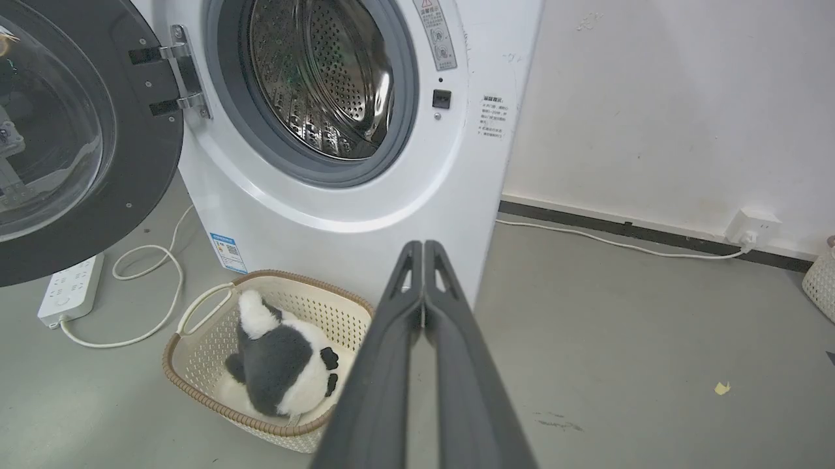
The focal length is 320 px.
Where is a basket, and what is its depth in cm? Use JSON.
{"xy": [323, 305], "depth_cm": 60.4}
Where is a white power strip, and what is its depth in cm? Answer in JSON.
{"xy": [74, 282], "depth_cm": 72.8}
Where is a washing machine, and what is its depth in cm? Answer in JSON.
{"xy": [198, 80], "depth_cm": 50.0}
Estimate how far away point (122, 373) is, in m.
0.585
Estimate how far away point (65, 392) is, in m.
0.551
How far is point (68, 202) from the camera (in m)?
0.437
